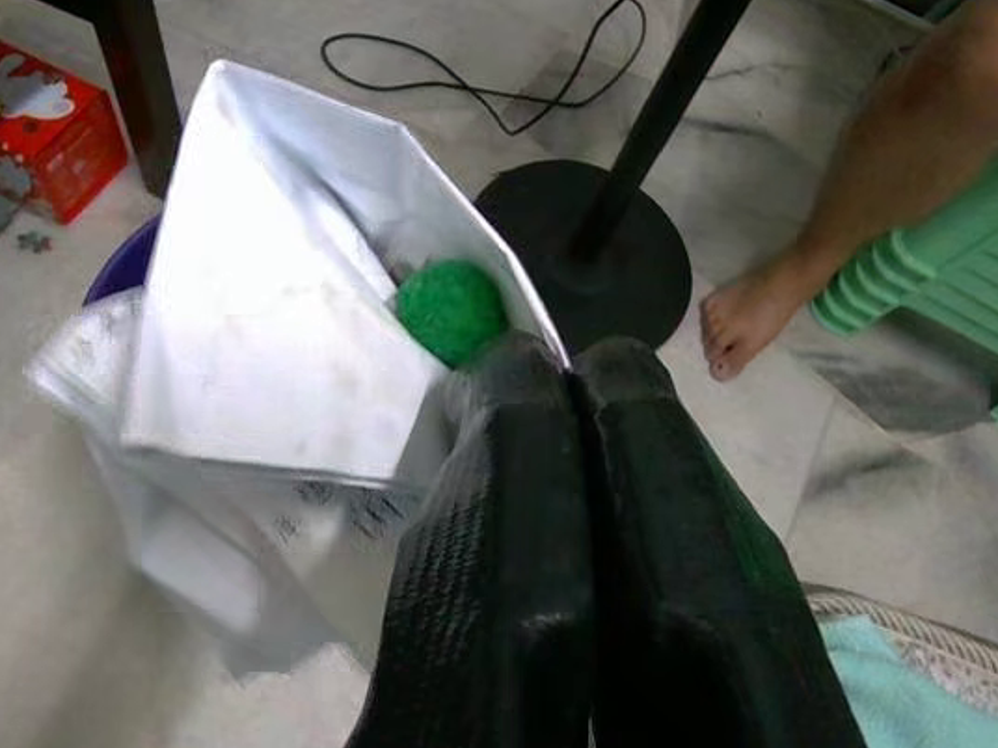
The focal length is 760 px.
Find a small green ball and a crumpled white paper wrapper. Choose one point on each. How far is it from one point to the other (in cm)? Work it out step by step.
Small green ball: pixel (447, 309), depth ≈ 11.1 cm
Crumpled white paper wrapper: pixel (283, 335), depth ≈ 10.4 cm
Offset across the image ≈ 2.2 cm
Depth offset = 11.1 - 10.4 = 0.7 cm
Straight-line distance = sqrt(offset across the image^2 + depth offset^2) = sqrt(2.2^2 + 0.7^2) = 2.3 cm
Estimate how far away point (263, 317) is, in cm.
10.3
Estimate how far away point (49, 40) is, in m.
0.911
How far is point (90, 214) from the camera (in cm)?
83.8
